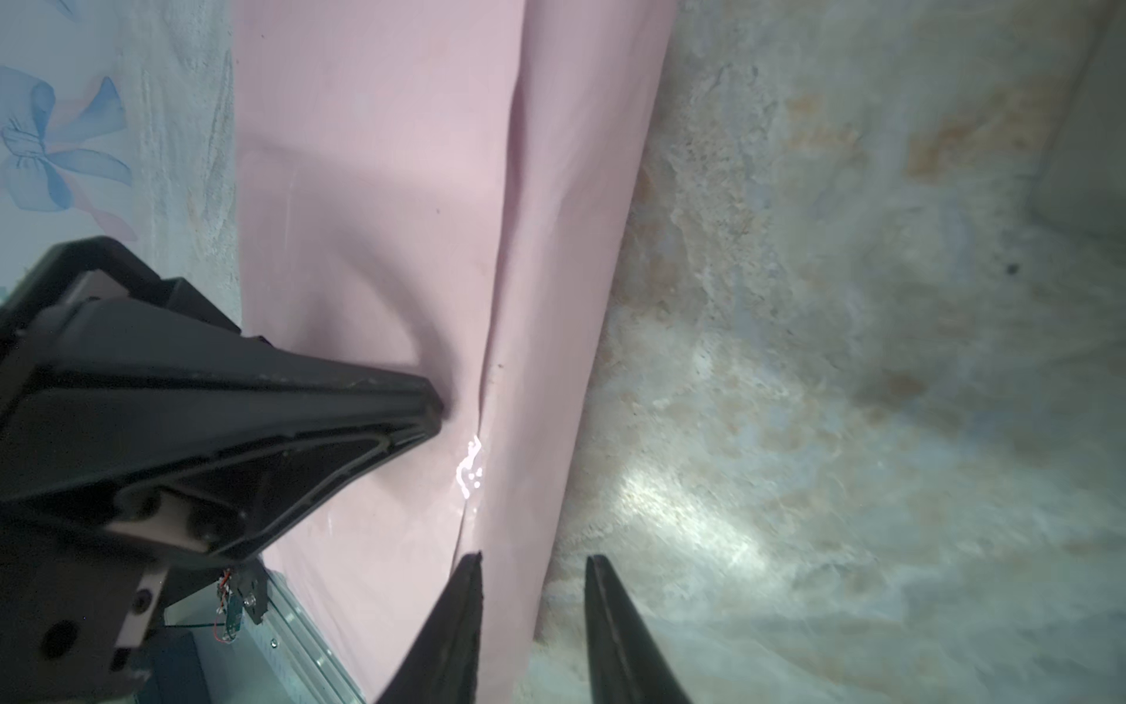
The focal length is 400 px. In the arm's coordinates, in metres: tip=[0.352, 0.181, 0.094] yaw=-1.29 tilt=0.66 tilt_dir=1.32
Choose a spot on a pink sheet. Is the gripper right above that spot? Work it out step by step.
Pink sheet: at (440, 128)
Where the gripper would land: (640, 457)
Error right in the image: about -0.025 m
Error up in the image: about 0.099 m
Image right, in the arm's axes = (cos(yaw), sin(yaw)) = (cos(-1.29), sin(-1.29)) = (0.277, -0.961)
Image up, in the arm's axes = (-sin(yaw), cos(yaw)) = (0.961, 0.277)
Move = error right * image right + error up * image up = -0.025 * (0.277, -0.961) + 0.099 * (0.961, 0.277) = (0.088, 0.051) m
Target = tip + move = (0.352, 0.181) + (0.088, 0.051) = (0.440, 0.232) m
Distance to move = sqrt(0.088^2 + 0.051^2) = 0.102 m
Lined up (within 0.02 m)? 0.102 >= 0.02, so no
